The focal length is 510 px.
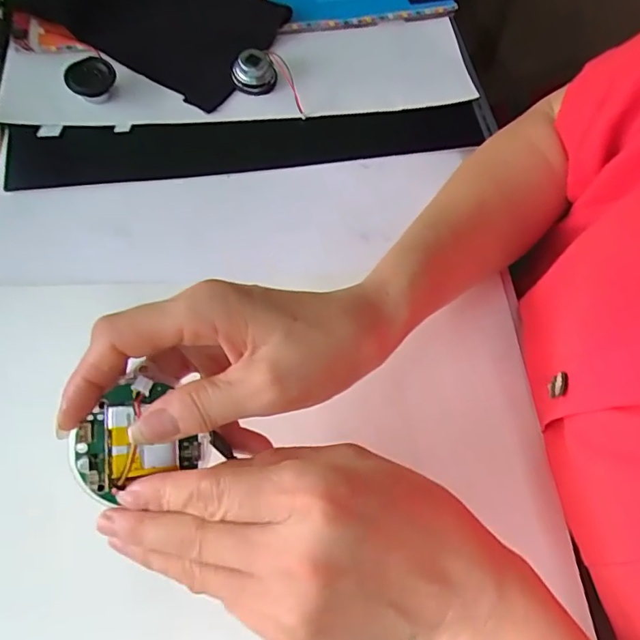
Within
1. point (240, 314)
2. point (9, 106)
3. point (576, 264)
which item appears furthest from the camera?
point (9, 106)

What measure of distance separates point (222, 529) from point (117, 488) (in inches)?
2.05

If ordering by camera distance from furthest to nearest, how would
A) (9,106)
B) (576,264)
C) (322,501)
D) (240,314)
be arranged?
(9,106)
(576,264)
(240,314)
(322,501)

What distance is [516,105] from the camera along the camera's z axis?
701mm

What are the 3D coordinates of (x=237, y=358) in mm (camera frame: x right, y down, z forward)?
(-36, 17, 217)

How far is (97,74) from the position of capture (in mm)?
387

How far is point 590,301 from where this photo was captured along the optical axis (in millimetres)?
242

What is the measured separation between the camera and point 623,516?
20.1cm

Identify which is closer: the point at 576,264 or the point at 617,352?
the point at 617,352

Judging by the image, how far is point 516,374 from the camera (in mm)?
325

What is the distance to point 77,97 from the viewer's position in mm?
385

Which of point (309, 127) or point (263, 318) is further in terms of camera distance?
point (309, 127)

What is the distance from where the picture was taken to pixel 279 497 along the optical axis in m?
0.19

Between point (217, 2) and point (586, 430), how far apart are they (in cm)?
45.9

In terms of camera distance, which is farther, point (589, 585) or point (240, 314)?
point (589, 585)

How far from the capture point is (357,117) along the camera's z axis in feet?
1.31

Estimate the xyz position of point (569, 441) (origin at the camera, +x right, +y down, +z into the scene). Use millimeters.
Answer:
(119, 58, 241)

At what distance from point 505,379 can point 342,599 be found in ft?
0.62

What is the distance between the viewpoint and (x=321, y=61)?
1.389 ft

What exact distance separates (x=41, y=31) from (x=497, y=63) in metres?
0.52

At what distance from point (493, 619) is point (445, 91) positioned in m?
0.44

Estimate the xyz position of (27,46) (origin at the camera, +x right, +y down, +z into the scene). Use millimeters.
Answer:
(-243, -227, 420)

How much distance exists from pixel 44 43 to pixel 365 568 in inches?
18.46
